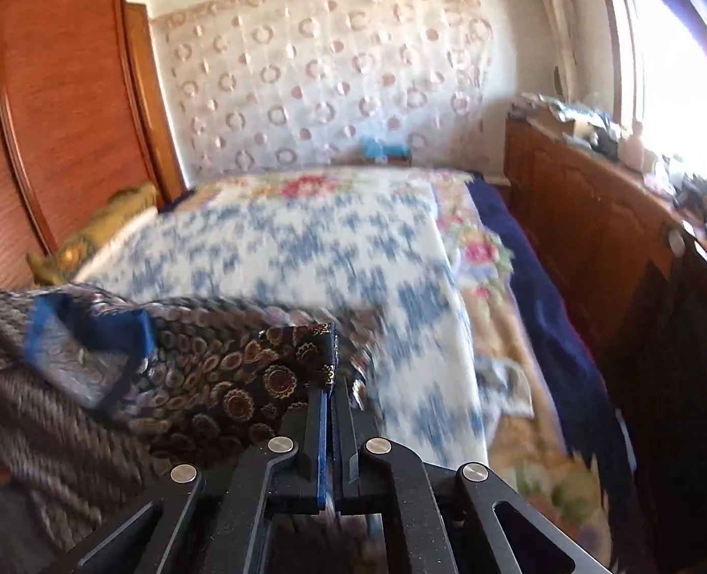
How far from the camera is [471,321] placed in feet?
2.060

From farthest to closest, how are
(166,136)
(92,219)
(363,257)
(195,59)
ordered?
(166,136) → (195,59) → (92,219) → (363,257)

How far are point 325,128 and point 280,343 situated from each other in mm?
2167

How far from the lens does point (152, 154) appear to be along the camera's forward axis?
1.191 m

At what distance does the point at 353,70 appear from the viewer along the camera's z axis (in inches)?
66.71

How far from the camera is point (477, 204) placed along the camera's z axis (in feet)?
3.619

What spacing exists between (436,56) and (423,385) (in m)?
2.130

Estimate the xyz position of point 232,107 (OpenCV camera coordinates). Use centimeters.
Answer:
(-83.9, -131.9, 185.2)

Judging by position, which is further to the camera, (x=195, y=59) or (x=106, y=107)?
(x=195, y=59)

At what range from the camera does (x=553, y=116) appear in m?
1.189

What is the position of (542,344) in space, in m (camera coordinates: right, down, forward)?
(0.390, 0.112, 0.541)

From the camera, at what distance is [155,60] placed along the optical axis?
60.12 inches

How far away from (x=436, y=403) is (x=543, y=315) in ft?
1.831

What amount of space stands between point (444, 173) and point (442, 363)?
139.1 centimetres

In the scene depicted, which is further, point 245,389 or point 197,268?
point 197,268

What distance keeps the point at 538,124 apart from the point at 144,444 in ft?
6.569

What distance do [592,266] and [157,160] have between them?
2069 millimetres

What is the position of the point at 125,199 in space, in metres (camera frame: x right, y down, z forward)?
(-0.447, -0.181, 0.476)

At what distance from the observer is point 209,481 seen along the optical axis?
0.190 feet

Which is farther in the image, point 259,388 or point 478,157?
point 478,157

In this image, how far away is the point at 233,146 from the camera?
2.049 m

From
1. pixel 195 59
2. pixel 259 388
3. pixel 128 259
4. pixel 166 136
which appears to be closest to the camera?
pixel 259 388

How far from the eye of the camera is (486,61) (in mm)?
1523
